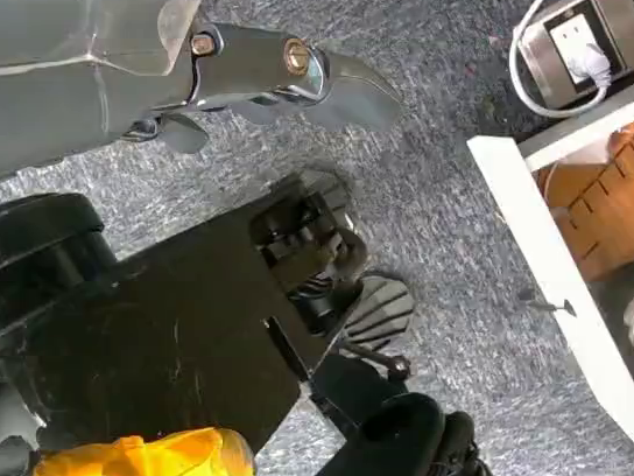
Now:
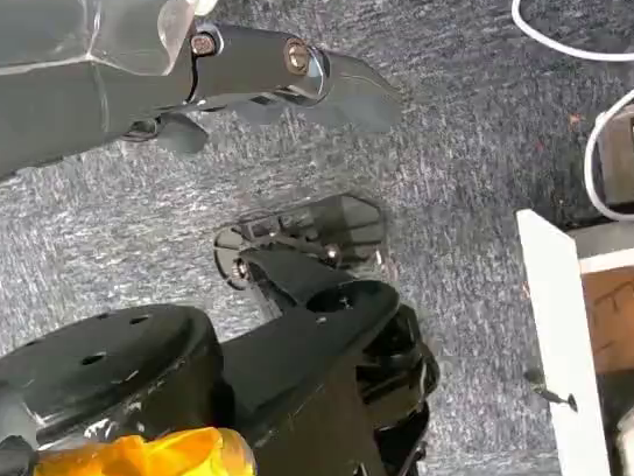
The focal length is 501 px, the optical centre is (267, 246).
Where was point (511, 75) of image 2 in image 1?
[421, 15]
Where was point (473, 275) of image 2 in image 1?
[445, 216]
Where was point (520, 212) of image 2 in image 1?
[470, 141]
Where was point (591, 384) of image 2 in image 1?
[577, 278]
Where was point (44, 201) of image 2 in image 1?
hidden
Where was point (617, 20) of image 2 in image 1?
out of view
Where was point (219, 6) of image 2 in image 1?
hidden
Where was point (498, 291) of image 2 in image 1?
[473, 224]
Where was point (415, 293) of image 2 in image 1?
[394, 248]
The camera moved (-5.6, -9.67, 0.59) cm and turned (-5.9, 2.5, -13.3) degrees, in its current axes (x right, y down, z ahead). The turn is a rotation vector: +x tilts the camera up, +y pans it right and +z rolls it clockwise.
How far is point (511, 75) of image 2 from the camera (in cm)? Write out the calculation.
Match in image 1: (421, 15)
Lens distortion: small
With the camera's turn undone = (421, 15) rotated by (5.9, -2.5, 13.3) degrees = (461, -5)
Shift in y = -5 - 75 = -80 px
Pixels from centre = -5 - 246 = -251 px
Depth = (focal length * move down - pixels from centre * move ahead) / shift = (501 * (-9.67) - (-251) * 0.59) / (-80) = (-4844.67 - (-148.09)) / (-80) = -4696.58 / (-80) = 58.7 cm
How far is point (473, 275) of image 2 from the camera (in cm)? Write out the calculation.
Match in image 1: (445, 216)
Lens distortion: small
With the camera's turn undone = (445, 216) rotated by (5.9, -2.5, 13.3) degrees = (430, 204)
Shift in y = 204 - 275 = -71 px
Pixels from centre = 204 - 246 = -42 px
Depth = (focal length * move down - pixels from centre * move ahead) / shift = (501 * (-9.67) - (-42) * 0.59) / (-71) = (-4844.67 - (-24.78)) / (-71) = -4819.89 / (-71) = 67.9 cm
